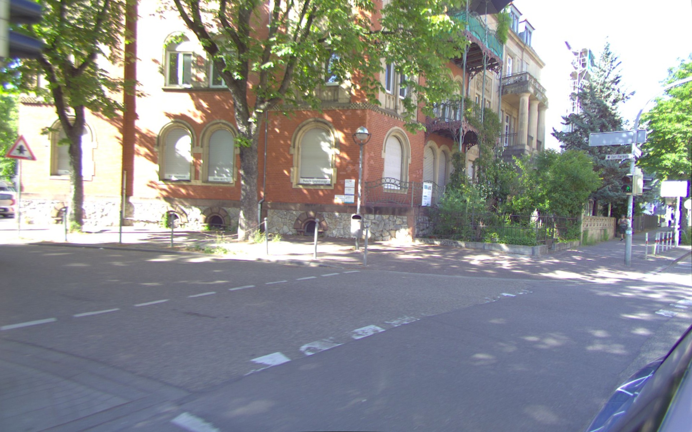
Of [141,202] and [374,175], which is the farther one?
[141,202]

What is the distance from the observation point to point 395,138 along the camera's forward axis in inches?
632

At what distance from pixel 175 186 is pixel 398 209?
391 inches

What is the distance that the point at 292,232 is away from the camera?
590 inches

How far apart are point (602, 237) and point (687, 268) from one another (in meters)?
9.59

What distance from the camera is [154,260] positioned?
8.31m

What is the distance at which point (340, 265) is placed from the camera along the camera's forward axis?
8930 millimetres

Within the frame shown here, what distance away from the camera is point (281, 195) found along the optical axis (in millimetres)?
15164

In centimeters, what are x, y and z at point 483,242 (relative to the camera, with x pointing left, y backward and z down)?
(-506, -1271, 105)

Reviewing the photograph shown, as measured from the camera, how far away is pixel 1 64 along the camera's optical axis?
2661 mm

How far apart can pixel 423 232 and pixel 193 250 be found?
8.23m

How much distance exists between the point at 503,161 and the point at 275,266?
50.9ft

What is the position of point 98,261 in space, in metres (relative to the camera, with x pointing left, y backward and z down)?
(5.30, -7.80, 1.04)

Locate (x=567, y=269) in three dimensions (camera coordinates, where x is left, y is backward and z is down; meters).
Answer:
(-6.07, -9.60, 1.48)

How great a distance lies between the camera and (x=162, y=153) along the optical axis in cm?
1612

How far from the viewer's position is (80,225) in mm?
12934

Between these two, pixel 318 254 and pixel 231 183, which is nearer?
pixel 318 254

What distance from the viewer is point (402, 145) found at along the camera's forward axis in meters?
16.4

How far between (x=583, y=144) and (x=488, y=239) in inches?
647

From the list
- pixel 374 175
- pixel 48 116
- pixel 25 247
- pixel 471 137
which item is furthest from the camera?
pixel 471 137

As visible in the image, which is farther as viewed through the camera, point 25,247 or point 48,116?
point 48,116

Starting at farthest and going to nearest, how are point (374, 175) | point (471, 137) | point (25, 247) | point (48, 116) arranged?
1. point (471, 137)
2. point (48, 116)
3. point (374, 175)
4. point (25, 247)

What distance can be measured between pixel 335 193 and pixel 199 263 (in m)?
7.29
